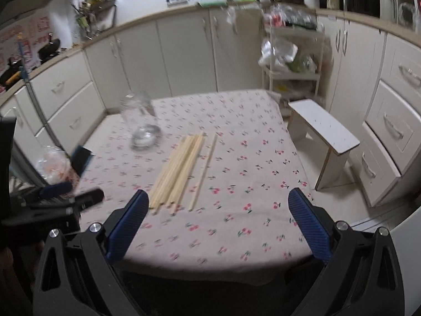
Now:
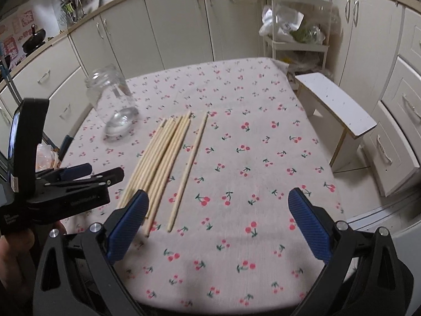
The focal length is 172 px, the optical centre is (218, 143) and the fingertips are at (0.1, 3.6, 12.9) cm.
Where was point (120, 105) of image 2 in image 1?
[143, 122]
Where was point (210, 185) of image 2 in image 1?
[219, 181]
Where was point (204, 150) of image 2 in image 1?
[214, 158]
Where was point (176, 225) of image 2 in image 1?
[195, 206]
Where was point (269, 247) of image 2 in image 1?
[260, 220]
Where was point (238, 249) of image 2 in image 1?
[239, 221]
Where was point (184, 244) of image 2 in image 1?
[201, 219]
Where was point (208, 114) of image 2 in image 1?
[216, 134]
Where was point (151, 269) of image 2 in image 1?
[176, 237]
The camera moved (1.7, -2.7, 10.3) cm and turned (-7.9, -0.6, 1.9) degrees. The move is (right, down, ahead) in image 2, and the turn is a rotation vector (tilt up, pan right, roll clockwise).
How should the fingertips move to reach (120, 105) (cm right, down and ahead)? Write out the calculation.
Match in image 1: (143, 122)
Lens distortion: too large to triangulate
Depth ≈ 28.4 cm
Right of the camera ≈ -18.9 cm
Down from the camera ≈ -7.4 cm
Offset = (right, down, depth) − fingertips = (-18.9, -7.4, 28.4) − (0.1, 3.6, 12.9) = (-19.0, -11.0, 15.5) cm
Between the fingers? no
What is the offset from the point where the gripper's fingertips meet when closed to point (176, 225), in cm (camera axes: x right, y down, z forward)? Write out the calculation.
Match in image 1: (195, 206)
Lens distortion: too large to triangulate
Depth ≈ 17.7 cm
Right of the camera ≈ -4.8 cm
Down from the camera ≈ 9.3 cm
Offset = (right, down, depth) − fingertips = (-4.8, 9.3, 17.7) − (0.1, 3.6, 12.9) = (-4.9, 5.7, 4.8) cm
Between the fingers? no
